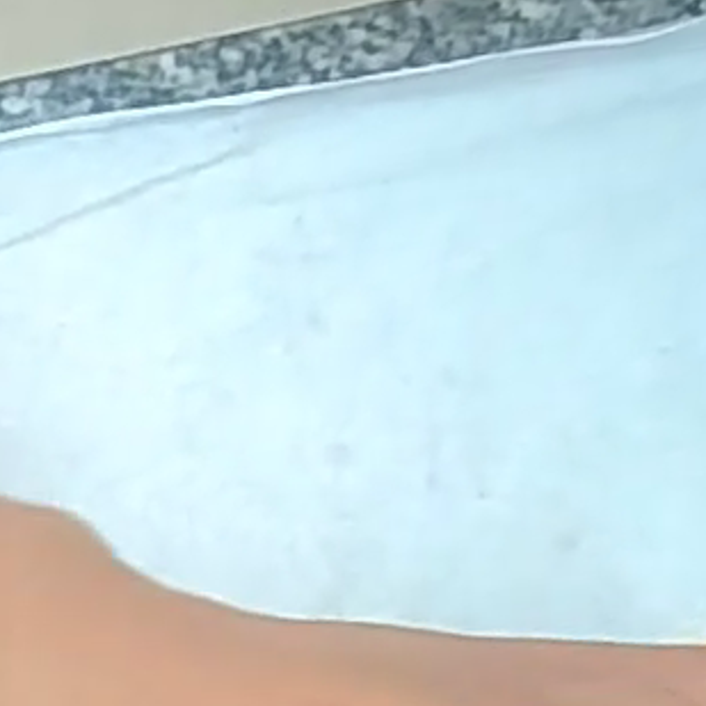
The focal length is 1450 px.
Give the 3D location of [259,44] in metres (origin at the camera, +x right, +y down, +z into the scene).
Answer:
(-0.019, -0.061, 0.287)

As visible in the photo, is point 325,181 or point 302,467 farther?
point 325,181

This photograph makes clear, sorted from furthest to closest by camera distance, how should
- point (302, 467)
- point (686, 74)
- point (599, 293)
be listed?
point (686, 74), point (599, 293), point (302, 467)

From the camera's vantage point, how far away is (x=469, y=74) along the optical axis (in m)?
0.286

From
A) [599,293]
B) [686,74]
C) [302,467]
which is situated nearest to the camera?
[302,467]

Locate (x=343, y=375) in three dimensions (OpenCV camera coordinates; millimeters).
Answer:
(-2, 4, 252)

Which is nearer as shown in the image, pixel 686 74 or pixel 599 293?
pixel 599 293

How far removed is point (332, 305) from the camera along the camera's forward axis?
0.849ft

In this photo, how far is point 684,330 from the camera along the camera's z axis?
10.52 inches

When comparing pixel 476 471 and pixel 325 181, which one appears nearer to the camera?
pixel 476 471

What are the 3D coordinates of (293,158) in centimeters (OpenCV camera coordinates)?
(-1.1, -3.6, 27.2)

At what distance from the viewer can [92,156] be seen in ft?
0.864

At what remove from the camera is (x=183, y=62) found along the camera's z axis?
28.3 centimetres

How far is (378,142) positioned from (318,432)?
0.062 metres

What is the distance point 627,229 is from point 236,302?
75 millimetres

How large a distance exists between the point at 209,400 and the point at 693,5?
0.138 meters

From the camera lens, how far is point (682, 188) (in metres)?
0.284

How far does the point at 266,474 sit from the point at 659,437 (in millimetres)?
68

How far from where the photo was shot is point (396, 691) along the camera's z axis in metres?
0.159

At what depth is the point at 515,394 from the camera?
0.834 feet

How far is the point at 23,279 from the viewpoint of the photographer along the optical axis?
0.251m
